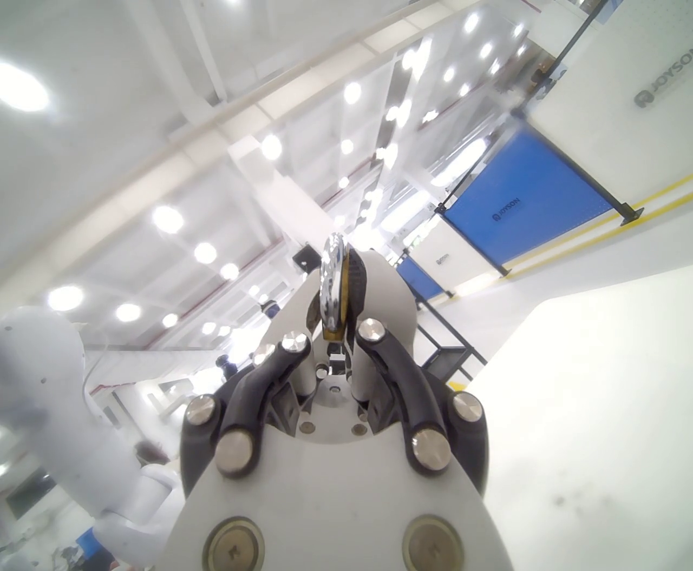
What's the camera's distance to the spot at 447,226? roughly 3.10 metres
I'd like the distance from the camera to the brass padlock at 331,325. roughly 0.11 metres
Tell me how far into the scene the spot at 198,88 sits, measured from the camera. roughly 1.91 metres
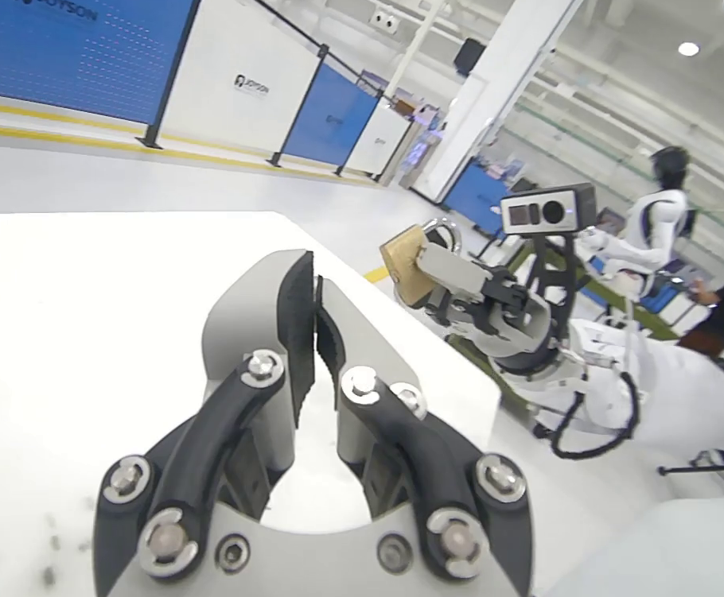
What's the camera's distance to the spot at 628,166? roughly 5.77 metres
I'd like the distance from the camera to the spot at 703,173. roughly 5.25 metres
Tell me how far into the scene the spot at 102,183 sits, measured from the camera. roughly 1.67 metres
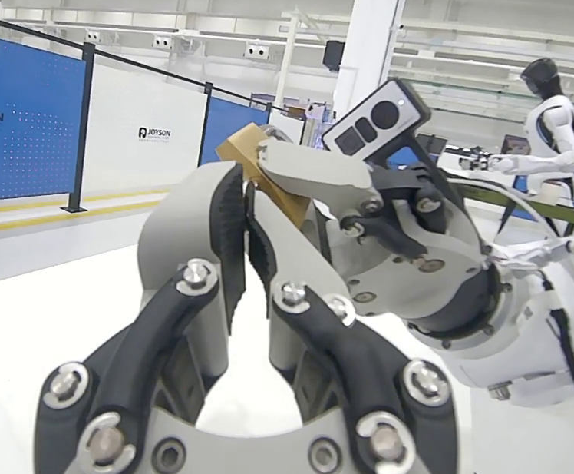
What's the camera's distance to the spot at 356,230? roughly 0.16 metres
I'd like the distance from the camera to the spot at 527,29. roughly 5.06 metres
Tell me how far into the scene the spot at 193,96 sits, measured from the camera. roughly 3.38 metres
